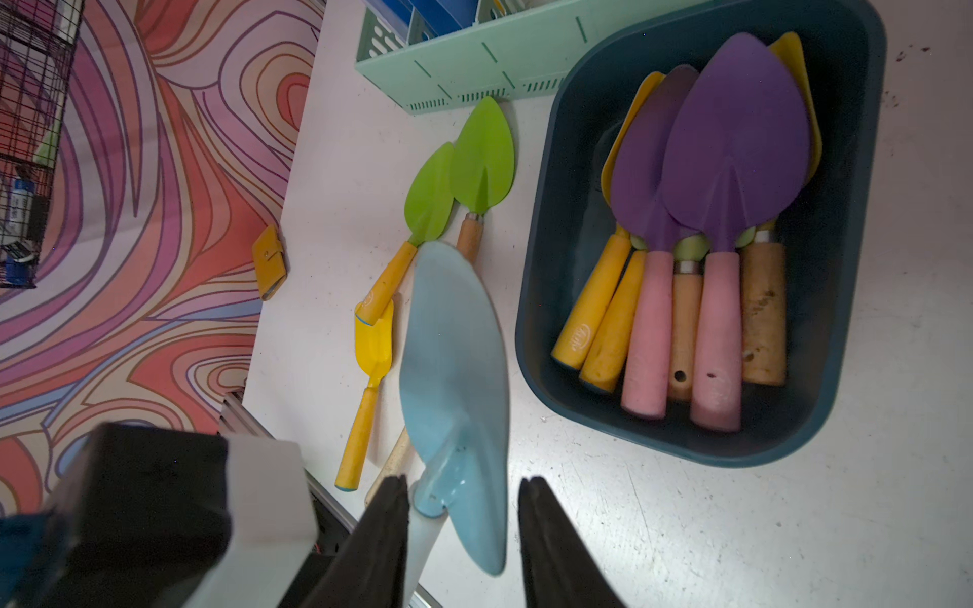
<question>If the purple shovel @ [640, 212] tows the yellow blade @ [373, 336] behind it, which way is the pair heading in the image, left or right?</question>
<answer>right</answer>
<question>Should a planner that only sees the left half of the picture be able to grasp the purple shovel?</question>
<answer>no</answer>
<question>To bring the pink handle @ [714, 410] to the middle of the view, should the image content be dragged right or left?</question>
<answer>left</answer>
<question>If this photo were printed on thin paper and held up to a light, would the pink handle look to the left or right of the yellow blade when seen from the front?</question>
<answer>right</answer>
<question>Mirror this picture across its horizontal midline: is the dark teal storage box @ [839, 26] now right or left of centre?</question>
<answer>right</answer>
